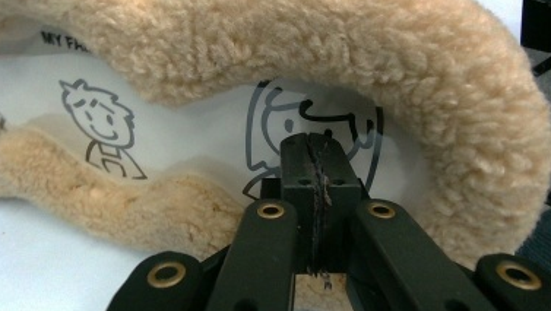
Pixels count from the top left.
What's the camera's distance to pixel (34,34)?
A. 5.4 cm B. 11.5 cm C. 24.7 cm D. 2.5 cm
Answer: B. 11.5 cm
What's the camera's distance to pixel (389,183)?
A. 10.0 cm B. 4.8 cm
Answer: A. 10.0 cm
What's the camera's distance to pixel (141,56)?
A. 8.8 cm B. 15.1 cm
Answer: A. 8.8 cm
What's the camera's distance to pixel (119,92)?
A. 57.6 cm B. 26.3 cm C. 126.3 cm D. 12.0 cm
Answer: D. 12.0 cm
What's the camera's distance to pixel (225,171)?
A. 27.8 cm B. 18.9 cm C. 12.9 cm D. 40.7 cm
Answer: C. 12.9 cm
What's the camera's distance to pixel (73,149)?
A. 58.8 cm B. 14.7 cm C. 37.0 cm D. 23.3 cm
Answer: B. 14.7 cm
